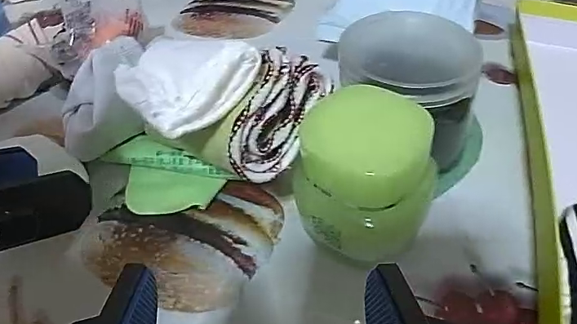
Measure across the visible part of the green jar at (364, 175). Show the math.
Real size ≈ 7.0 cm
Edge pixels: (354, 259), (376, 86)
Apparent size = √((376 − 354)² + (259 − 86)²) = 174 px
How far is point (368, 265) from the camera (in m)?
0.21
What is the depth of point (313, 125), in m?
0.19
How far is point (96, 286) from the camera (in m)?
0.22
